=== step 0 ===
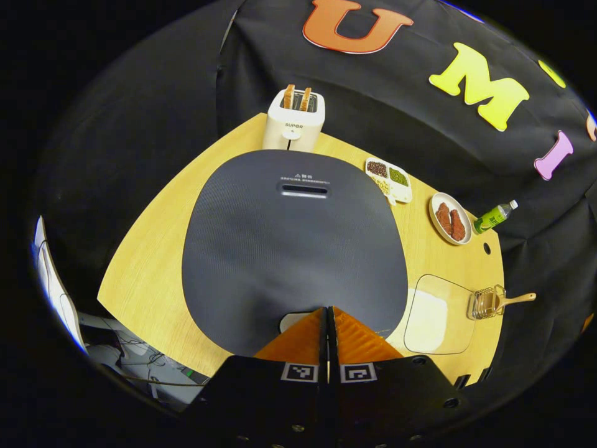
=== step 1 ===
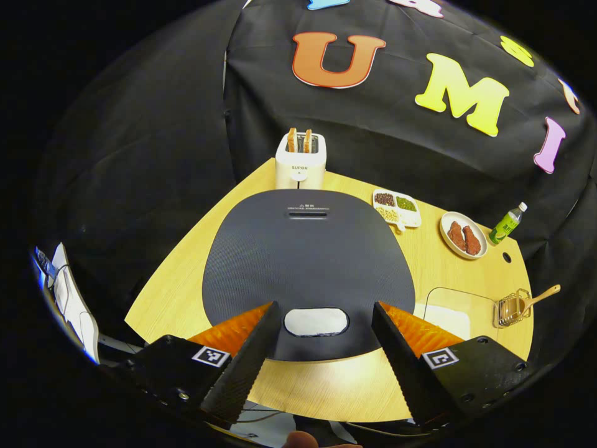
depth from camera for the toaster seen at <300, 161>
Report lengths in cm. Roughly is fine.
About 40 cm
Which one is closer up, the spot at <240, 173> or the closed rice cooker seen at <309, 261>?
The closed rice cooker seen at <309, 261>
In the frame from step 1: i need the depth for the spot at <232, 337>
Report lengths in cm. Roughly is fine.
About 10 cm
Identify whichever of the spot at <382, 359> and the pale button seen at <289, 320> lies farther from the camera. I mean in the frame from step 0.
The pale button seen at <289, 320>
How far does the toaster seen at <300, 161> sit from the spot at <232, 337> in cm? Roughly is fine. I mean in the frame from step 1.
About 38 cm
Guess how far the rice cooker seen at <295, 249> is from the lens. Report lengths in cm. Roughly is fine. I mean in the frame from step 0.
About 16 cm
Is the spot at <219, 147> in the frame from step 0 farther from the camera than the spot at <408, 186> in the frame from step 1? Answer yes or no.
No
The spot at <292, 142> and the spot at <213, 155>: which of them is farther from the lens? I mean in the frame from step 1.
The spot at <213, 155>
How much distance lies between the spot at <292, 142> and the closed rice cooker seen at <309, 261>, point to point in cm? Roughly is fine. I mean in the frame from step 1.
About 35 cm
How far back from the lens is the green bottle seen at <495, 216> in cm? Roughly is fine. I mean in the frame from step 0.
About 39 cm
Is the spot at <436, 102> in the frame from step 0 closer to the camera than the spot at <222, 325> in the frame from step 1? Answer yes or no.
No
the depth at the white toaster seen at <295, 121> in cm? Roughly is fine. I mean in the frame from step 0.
About 32 cm
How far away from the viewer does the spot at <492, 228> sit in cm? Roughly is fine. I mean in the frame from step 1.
About 55 cm
